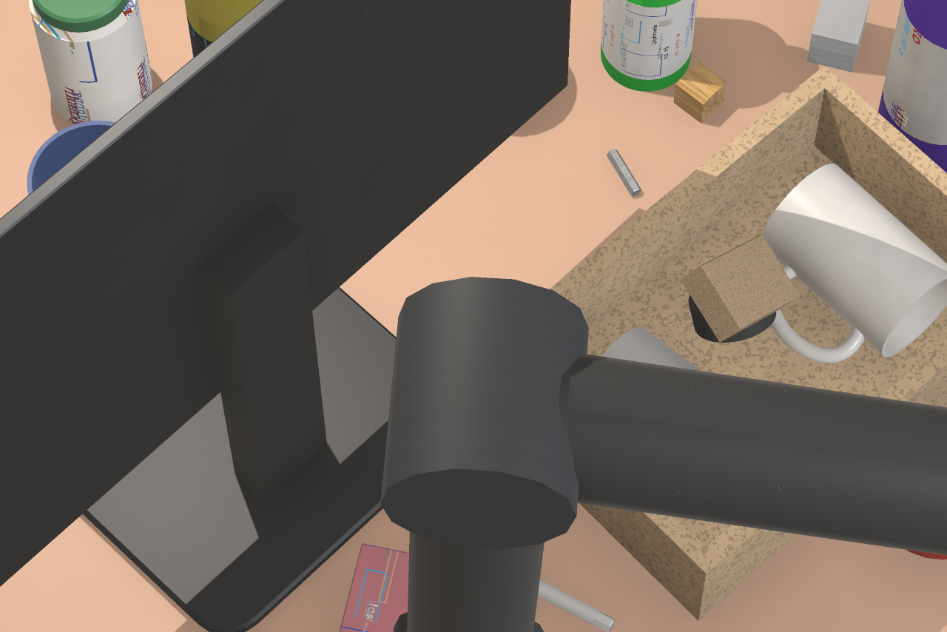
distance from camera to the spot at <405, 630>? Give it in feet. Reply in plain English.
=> In camera coordinates, the spot at <405, 630> has a depth of 5.5 ft.
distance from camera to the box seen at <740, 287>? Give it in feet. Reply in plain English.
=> In camera coordinates, the box seen at <740, 287> has a depth of 6.2 ft.
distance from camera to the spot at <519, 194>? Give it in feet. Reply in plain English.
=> In camera coordinates, the spot at <519, 194> has a depth of 6.6 ft.
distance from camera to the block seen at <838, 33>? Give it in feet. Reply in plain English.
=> In camera coordinates, the block seen at <838, 33> has a depth of 6.7 ft.
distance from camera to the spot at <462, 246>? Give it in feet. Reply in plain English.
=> In camera coordinates, the spot at <462, 246> has a depth of 6.6 ft.
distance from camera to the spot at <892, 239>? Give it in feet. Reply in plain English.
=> In camera coordinates, the spot at <892, 239> has a depth of 6.3 ft.
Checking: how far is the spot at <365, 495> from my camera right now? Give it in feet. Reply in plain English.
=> The camera is separated from the spot at <365, 495> by 6.3 ft.
